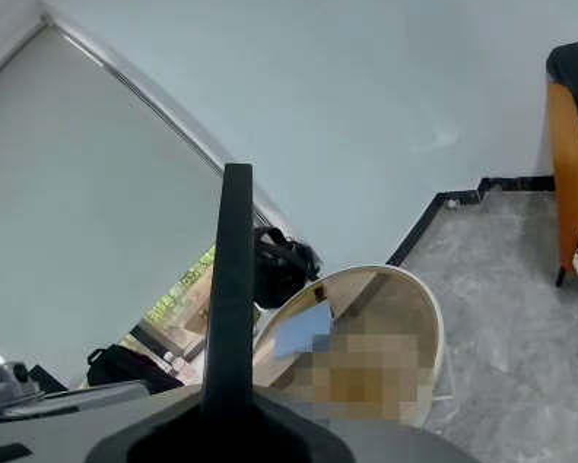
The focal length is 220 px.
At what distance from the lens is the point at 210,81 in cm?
90.0

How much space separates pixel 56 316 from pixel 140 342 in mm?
540

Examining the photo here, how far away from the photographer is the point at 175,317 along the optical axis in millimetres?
1109

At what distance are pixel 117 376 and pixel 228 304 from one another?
126.0 centimetres

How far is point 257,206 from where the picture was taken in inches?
47.12

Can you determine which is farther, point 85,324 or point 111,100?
point 111,100

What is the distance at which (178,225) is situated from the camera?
104.6cm

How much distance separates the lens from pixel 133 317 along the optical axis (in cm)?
93.1

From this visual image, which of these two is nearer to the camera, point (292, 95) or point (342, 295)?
point (342, 295)

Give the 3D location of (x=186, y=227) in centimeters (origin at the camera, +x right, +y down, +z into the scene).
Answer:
(-52.3, -3.6, 106.3)

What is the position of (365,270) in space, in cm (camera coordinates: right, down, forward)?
(28.3, 13.6, 82.0)

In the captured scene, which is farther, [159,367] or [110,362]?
[159,367]

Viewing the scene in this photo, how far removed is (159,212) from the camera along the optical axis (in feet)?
3.297

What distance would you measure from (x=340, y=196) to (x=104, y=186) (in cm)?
121.1

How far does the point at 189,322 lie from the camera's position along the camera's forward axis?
3.087 ft

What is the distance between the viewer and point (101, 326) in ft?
2.773

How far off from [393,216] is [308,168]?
61.2 centimetres

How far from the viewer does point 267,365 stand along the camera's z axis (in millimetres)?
685

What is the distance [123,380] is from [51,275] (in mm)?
717

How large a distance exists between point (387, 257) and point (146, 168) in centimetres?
142.6

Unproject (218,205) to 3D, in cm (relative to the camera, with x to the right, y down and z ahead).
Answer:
(-36.5, -14.7, 113.5)
